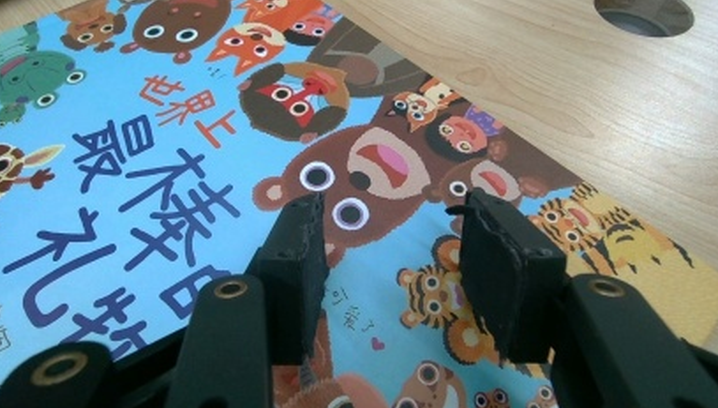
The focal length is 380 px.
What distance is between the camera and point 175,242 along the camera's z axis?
0.114 metres

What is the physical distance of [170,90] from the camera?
0.148m

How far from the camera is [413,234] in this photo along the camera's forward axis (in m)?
0.113

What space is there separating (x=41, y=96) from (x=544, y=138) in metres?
0.202

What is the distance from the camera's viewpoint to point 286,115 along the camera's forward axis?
139mm

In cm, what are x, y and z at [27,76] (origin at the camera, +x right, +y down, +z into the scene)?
(-13.4, -5.2, 15.5)

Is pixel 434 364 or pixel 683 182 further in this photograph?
pixel 683 182

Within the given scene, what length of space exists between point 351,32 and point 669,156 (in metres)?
0.137

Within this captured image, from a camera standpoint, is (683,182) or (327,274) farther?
(683,182)

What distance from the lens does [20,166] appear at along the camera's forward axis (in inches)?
5.15

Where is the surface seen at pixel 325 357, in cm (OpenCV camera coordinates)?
(-0.8, 3.9, 9.6)

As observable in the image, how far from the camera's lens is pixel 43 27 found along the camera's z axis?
172mm

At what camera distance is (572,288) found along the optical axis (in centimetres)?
6.4

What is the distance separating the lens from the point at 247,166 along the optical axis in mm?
128

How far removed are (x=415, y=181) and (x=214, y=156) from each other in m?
0.068

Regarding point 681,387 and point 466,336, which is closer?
point 681,387

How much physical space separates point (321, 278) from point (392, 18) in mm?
159

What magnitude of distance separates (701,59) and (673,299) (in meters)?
0.139

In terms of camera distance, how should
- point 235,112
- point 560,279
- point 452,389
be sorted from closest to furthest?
point 560,279 < point 452,389 < point 235,112

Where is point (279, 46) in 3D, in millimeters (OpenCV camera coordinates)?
(-33, -66, 160)

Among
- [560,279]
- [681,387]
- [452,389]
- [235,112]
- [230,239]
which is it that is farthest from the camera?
[235,112]

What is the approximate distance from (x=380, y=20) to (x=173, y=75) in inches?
4.30

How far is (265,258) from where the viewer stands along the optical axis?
0.070 metres
